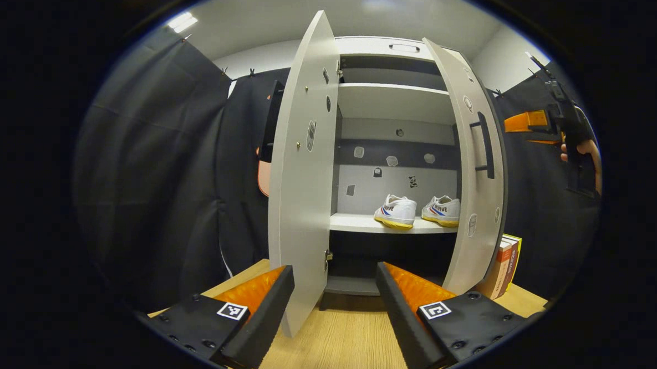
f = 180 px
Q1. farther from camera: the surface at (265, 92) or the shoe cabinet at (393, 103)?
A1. The surface at (265, 92) is further.

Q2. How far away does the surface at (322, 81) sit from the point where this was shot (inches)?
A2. 11.5 in, roughly.

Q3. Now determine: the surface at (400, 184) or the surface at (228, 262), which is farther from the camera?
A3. The surface at (228, 262) is the farther one.

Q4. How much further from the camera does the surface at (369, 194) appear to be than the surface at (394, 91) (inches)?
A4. Depth difference is 9.7 in.

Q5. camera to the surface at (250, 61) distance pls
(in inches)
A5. Around 42.0 in.

